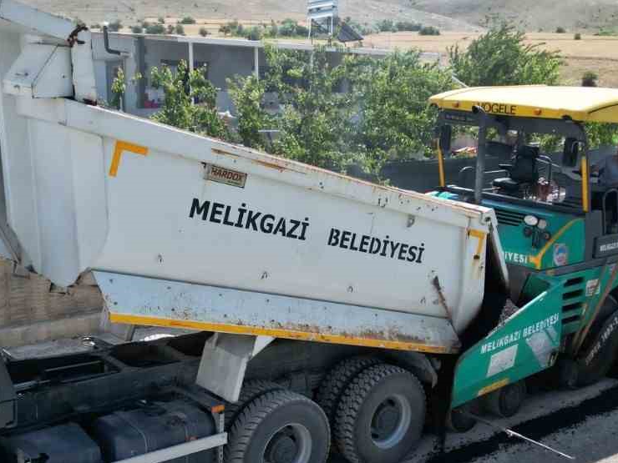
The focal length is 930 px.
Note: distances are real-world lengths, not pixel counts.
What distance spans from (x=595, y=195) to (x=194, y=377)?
432cm

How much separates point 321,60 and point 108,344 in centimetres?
912

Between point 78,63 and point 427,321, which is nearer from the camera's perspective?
point 78,63

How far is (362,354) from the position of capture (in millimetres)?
7617

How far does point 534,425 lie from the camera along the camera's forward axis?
28.3ft

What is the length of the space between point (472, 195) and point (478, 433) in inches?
95.1

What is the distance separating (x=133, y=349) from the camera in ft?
23.8

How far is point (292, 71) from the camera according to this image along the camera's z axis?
581 inches

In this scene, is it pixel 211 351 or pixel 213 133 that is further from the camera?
pixel 213 133

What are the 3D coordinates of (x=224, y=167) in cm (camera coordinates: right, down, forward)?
(-55, -42, 613)

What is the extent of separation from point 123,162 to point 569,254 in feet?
15.2

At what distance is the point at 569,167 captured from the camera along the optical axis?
8816mm

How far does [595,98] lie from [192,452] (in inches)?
194

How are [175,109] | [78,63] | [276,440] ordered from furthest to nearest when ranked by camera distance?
[175,109] > [276,440] > [78,63]

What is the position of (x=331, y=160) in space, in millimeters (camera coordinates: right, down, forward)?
(366, -1149, 15082)

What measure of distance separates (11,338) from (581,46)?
72921mm

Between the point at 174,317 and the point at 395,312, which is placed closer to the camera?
the point at 174,317

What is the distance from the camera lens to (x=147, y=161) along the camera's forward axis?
19.2 feet

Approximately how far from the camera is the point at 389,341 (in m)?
7.37

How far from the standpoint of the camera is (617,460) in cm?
785

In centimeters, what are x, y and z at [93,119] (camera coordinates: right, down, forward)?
(-129, -67, 568)

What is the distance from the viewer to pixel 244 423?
6579mm

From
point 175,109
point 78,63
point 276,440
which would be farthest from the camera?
point 175,109
